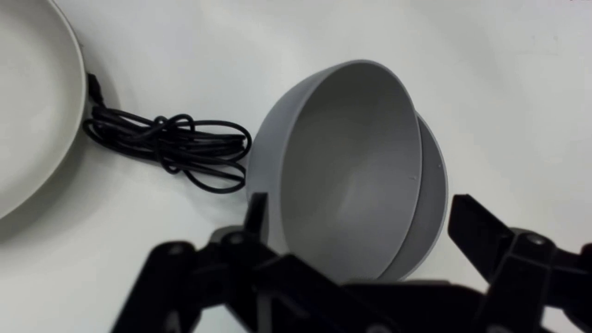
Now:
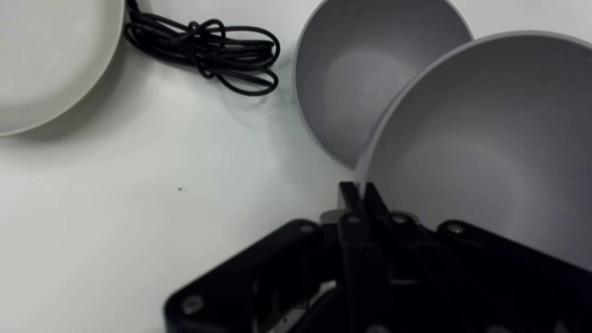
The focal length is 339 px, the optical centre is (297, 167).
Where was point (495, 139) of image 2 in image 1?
hidden
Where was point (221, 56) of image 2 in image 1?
[188, 151]
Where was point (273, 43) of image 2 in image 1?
[244, 137]
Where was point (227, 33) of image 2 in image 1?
[197, 127]
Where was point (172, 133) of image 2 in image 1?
[129, 233]
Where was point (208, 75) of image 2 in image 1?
[173, 170]
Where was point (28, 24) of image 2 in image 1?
out of view
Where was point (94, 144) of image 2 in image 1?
[37, 249]
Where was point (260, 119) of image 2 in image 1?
[230, 214]
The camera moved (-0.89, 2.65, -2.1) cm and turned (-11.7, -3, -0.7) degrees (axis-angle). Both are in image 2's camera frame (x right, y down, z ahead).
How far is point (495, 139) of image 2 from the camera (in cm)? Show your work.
In image 1: hidden, so can't triangulate
Depth by eye ≈ 22.8 cm
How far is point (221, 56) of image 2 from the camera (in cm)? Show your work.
In image 1: (188, 151)
Lens distortion: small
With the camera's turn undone = (188, 151) rotated by (11.7, 3, 0.7) degrees = (205, 79)
Shift in y = 79 − 56 = 23 px
Pixels from centre = 79 − 167 = -88 px
Depth = (focal length × move down − pixels from centre × move ahead) / shift = (339 × 2.65 − (-88) × (-2.1)) / 23 = (898.35 − 184.8) / 23 = 713.55 / 23 = 31.0 cm
